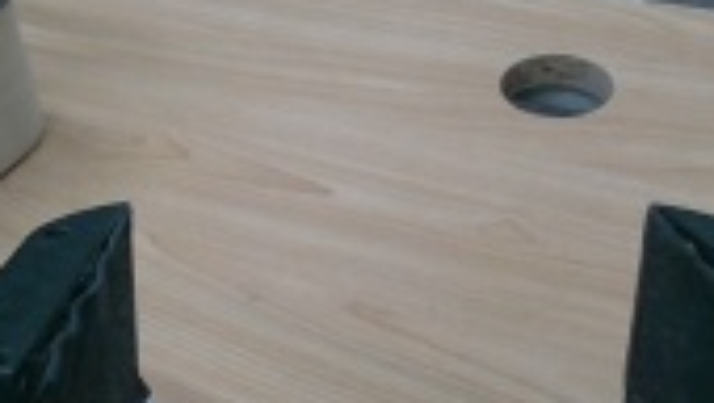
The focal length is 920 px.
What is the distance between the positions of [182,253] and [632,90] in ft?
0.685

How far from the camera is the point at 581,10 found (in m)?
0.464

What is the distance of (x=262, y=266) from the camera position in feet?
1.131

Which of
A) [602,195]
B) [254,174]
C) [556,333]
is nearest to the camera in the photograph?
[556,333]

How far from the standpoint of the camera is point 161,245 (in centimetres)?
35.9

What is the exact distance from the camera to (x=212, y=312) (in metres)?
0.330

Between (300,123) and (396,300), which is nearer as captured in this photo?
(396,300)

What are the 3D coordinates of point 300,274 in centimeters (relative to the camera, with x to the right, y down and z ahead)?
(-2.2, 2.7, 34.1)

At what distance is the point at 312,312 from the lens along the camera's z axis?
0.326 meters

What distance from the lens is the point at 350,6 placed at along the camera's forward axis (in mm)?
488

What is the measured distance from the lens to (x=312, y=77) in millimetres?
438

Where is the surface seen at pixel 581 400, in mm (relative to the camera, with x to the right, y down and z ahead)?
(70, 62, 289)

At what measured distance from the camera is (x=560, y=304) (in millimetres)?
320

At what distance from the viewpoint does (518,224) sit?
0.352 m

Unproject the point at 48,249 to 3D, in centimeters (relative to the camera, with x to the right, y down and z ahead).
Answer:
(-3.0, 0.5, 8.8)

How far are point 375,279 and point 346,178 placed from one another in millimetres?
59

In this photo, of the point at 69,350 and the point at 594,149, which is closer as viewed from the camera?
the point at 69,350

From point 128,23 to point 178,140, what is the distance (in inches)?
4.76

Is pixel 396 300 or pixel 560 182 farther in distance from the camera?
pixel 560 182

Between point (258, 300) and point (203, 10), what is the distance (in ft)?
0.738

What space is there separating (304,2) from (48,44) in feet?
0.463

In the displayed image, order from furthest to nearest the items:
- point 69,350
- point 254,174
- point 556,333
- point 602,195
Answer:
point 254,174
point 602,195
point 556,333
point 69,350

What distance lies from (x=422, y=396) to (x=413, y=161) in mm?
120
